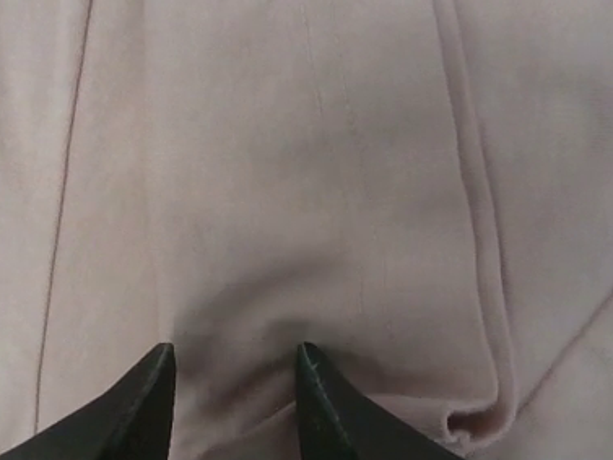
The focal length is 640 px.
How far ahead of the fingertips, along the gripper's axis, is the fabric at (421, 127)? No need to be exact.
3 centimeters
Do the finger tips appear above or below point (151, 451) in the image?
above
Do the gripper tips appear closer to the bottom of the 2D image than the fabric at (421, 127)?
yes
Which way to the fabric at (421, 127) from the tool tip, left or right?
right
